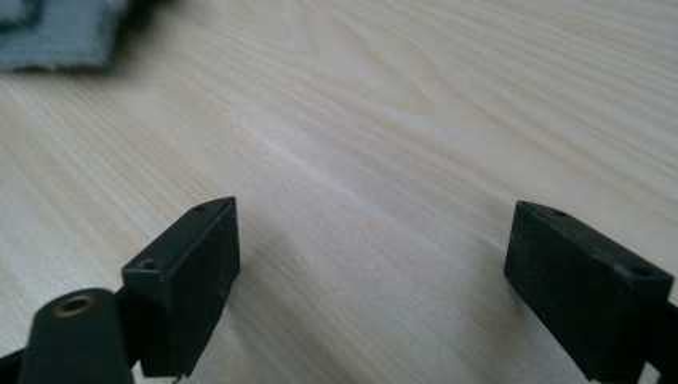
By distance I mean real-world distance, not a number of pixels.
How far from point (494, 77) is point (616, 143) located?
0.162 feet

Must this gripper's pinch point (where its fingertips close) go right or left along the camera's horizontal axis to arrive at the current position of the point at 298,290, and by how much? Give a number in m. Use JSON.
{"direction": "left", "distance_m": 0.020}

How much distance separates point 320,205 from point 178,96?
2.94 inches

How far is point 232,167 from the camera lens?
0.394ft

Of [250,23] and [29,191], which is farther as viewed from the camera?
[250,23]

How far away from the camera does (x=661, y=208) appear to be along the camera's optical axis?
0.366ft

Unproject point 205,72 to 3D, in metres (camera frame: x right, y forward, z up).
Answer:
(-0.055, 0.143, 0.049)

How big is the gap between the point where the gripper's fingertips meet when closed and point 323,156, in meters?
0.026

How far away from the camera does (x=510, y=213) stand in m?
0.111

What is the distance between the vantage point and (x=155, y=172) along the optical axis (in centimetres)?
11.9

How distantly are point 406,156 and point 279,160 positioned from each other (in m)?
0.045

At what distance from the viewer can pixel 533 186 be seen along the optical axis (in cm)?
11.6

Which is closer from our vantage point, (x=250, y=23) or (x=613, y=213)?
(x=613, y=213)

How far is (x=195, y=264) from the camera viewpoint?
2.56 inches

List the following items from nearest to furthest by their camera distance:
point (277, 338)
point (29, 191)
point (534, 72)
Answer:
1. point (277, 338)
2. point (29, 191)
3. point (534, 72)

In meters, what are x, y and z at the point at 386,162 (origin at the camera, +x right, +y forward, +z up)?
(0.017, 0.121, 0.010)

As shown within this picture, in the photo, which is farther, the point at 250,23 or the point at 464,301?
the point at 250,23

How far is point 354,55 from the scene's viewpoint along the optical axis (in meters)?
0.147

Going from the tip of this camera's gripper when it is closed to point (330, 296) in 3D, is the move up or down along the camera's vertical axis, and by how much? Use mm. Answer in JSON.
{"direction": "down", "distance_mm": 23}

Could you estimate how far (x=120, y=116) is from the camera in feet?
0.431

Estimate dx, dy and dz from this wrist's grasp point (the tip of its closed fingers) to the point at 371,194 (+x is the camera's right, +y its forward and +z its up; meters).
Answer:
(0.002, 0.002, 0.006)

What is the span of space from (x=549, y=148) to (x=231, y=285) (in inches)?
4.57

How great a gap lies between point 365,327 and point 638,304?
0.195 ft

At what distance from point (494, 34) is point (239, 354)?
0.529 ft

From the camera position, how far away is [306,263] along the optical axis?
103 mm

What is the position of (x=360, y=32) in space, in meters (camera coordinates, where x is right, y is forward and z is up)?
(0.010, 0.154, 0.071)

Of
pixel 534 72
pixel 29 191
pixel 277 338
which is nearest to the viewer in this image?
pixel 277 338
